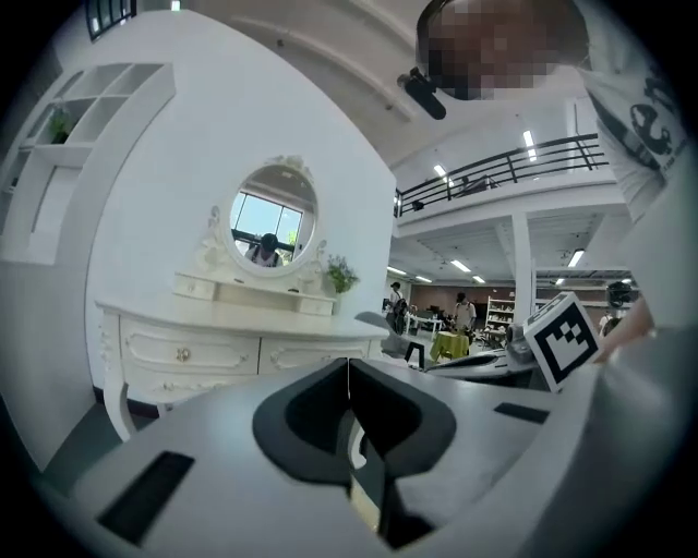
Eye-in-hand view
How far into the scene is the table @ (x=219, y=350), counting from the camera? 0.35 m
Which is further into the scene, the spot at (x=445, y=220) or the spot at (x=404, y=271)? the spot at (x=404, y=271)
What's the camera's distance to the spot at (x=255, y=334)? 0.40 m
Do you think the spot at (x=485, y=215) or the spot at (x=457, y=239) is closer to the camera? the spot at (x=485, y=215)
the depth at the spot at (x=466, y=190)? 2.61 m
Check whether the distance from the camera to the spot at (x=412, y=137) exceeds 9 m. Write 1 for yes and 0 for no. 0
